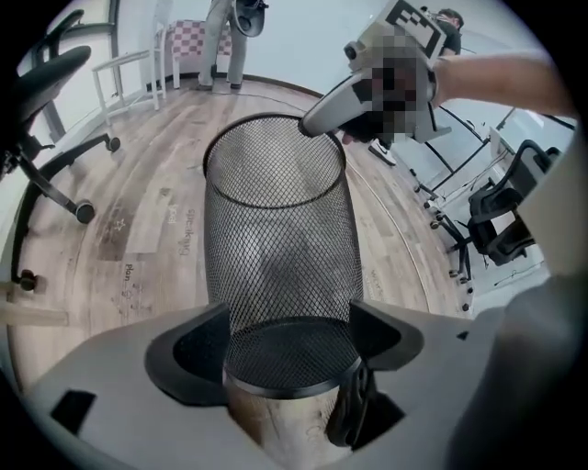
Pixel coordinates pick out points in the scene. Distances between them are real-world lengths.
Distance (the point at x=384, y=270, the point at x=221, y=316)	19.6 inches
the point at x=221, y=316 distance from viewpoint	3.2 inches
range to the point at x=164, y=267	9.0 inches
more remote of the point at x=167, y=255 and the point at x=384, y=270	the point at x=384, y=270
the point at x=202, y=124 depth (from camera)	19.7 inches
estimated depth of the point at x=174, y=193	12.1 inches
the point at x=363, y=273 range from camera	14.8 inches
